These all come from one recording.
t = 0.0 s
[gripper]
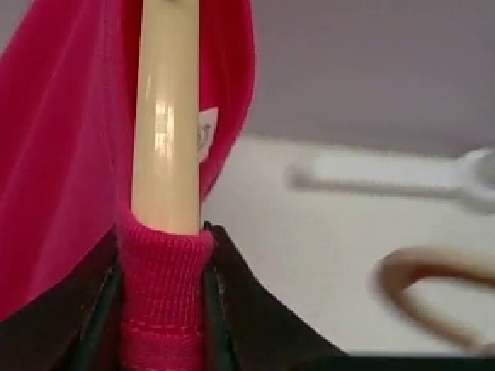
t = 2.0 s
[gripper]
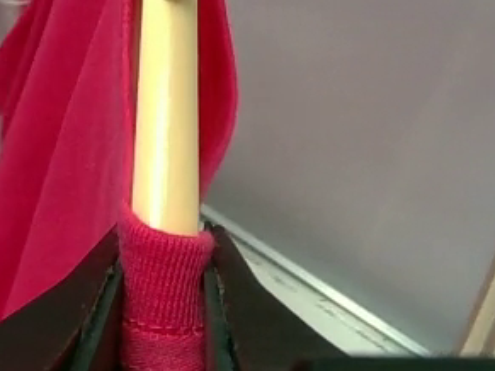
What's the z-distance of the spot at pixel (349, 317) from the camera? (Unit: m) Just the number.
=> 0.599
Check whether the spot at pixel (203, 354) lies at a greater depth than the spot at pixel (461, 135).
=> No
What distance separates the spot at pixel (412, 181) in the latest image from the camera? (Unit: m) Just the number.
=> 0.533
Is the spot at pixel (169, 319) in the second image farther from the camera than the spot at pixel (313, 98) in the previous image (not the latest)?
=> No
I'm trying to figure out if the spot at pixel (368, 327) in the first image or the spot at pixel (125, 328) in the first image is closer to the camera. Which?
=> spot at pixel (125, 328) in the first image
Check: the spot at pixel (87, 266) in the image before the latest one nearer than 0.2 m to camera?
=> Yes
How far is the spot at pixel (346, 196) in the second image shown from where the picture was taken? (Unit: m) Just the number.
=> 0.585
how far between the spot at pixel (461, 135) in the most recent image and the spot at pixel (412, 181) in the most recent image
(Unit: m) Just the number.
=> 0.064
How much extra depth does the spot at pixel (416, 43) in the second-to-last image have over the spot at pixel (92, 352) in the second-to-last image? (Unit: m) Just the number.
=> 0.476
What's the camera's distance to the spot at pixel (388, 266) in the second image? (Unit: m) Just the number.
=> 0.601
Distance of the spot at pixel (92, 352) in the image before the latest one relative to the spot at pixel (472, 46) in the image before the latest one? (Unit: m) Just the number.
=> 0.533
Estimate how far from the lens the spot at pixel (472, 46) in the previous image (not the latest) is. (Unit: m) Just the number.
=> 0.554
